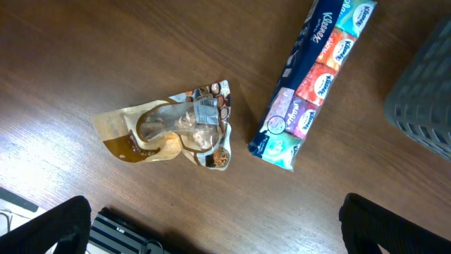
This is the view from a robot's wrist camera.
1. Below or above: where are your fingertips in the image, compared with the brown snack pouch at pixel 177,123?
below
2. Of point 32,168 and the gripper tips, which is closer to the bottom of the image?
the gripper tips
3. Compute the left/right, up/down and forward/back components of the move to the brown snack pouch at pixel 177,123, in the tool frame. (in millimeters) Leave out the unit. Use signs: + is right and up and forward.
(-76, -80, 253)
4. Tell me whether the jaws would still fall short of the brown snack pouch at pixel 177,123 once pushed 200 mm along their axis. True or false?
true
